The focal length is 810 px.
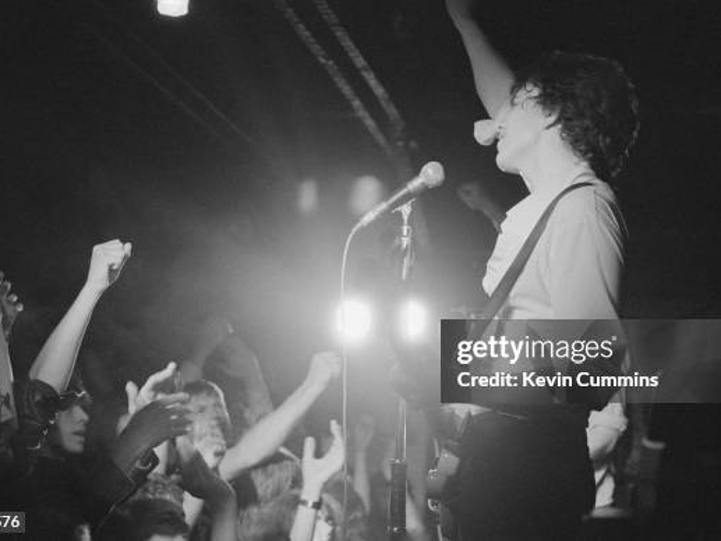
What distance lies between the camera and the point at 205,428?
3685 mm

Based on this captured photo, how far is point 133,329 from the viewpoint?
3332 mm

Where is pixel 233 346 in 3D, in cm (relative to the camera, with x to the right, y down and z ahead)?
(-64, 39, 409)

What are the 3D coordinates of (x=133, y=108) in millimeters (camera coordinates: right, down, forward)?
(-971, -694, 3450)

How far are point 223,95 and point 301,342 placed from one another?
143 centimetres

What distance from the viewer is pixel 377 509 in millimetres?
4781

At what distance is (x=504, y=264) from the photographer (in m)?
2.27

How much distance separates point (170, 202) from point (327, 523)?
1825mm

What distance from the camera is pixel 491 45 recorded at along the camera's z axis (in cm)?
353

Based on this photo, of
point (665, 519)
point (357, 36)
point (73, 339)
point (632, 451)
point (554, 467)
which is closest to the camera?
point (554, 467)

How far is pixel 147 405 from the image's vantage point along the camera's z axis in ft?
10.8

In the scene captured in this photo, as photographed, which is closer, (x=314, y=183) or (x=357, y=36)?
(x=357, y=36)

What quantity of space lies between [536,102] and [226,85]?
6.39 feet

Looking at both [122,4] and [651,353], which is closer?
[122,4]

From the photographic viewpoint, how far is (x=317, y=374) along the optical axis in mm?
4501

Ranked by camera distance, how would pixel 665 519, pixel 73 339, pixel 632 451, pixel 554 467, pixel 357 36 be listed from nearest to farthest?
pixel 554 467, pixel 665 519, pixel 73 339, pixel 357 36, pixel 632 451

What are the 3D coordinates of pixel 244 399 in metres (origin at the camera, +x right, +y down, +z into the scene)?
(-0.59, 0.66, 4.11)

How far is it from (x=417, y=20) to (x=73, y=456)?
7.73 ft

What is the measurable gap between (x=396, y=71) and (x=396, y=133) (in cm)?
49

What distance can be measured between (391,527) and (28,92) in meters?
1.99

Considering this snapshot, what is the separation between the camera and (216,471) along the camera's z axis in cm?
370

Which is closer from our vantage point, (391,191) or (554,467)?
(554,467)

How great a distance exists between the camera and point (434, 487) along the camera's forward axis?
2.14 m
